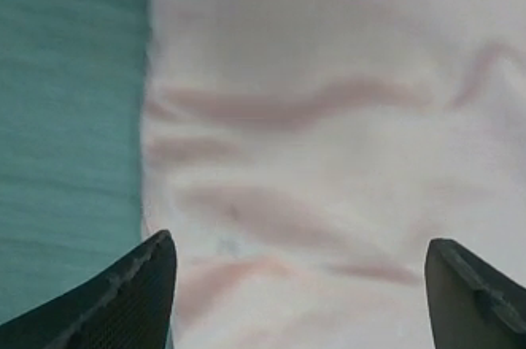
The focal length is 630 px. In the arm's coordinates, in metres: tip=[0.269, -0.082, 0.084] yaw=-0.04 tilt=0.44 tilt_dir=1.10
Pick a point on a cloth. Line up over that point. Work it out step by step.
Cloth: at (506, 23)
Going straight down, the gripper lands at: (265, 131)
Offset right in the picture ≈ 0.082 m
Offset up in the picture ≈ 0.034 m
Picture right, in the arm's axes = (cos(yaw), sin(yaw)) = (cos(-0.04), sin(-0.04)) = (0.999, -0.040)
Picture up, in the arm's axes = (-sin(yaw), cos(yaw)) = (0.040, 0.999)
Move = offset right · picture right + offset up · picture up = 0.082 · (0.999, -0.040) + 0.034 · (0.040, 0.999) = (0.083, 0.031) m
Target = tip + move = (0.269, -0.082) + (0.083, 0.031) = (0.352, -0.051) m
Length of the move = √(0.083² + 0.031²) = 0.089 m
Lined up before the move (within 0.02 m)? 0.089 ≥ 0.02, so no
